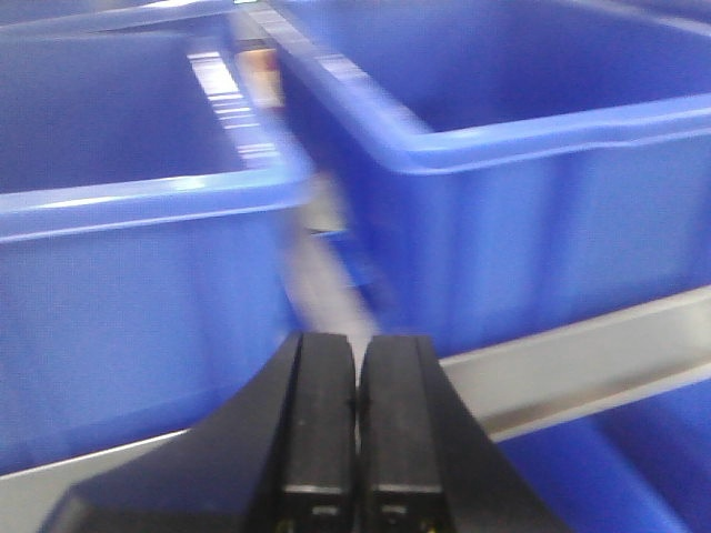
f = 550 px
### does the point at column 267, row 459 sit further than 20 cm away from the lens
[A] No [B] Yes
A

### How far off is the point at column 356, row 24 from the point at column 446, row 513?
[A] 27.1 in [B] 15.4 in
A

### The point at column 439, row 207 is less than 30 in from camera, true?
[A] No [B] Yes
B

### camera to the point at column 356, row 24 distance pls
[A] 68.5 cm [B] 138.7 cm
A

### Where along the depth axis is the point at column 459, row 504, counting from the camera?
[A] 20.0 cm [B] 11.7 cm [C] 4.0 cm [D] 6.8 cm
D

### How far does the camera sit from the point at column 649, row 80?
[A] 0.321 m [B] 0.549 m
B

